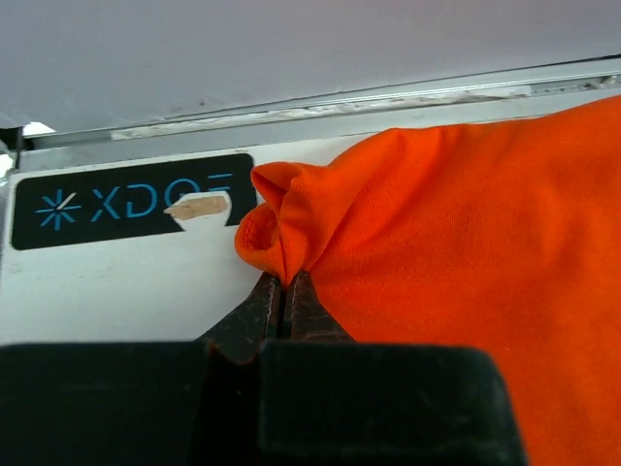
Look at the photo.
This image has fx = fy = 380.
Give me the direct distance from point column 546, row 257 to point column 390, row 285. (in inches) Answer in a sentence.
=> I get 2.5 inches.
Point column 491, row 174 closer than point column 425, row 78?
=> Yes.
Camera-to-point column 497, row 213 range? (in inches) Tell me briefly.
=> 6.0 inches from the camera.
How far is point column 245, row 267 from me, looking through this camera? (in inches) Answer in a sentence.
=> That's 6.5 inches.
